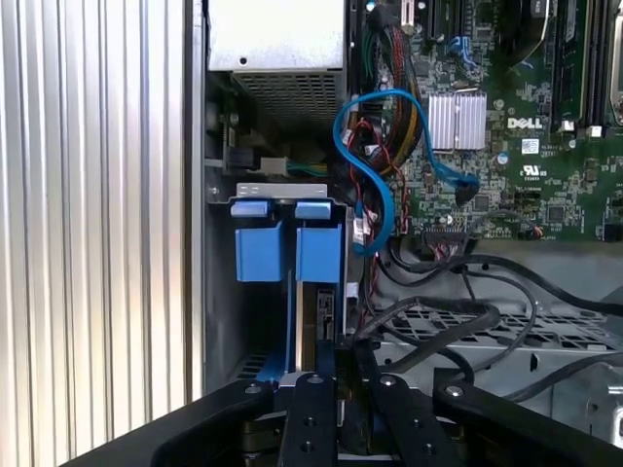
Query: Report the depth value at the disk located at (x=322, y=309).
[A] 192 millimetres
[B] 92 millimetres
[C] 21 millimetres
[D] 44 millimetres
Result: A
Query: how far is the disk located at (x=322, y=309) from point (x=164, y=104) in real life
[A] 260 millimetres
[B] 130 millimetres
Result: A
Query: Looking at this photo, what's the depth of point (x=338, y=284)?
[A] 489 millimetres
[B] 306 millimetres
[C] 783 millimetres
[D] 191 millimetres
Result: D
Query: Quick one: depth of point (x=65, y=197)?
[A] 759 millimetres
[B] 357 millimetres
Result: B
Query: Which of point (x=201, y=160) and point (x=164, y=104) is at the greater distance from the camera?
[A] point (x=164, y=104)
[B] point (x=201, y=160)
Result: A
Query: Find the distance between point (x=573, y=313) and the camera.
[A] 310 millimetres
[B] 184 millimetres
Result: A
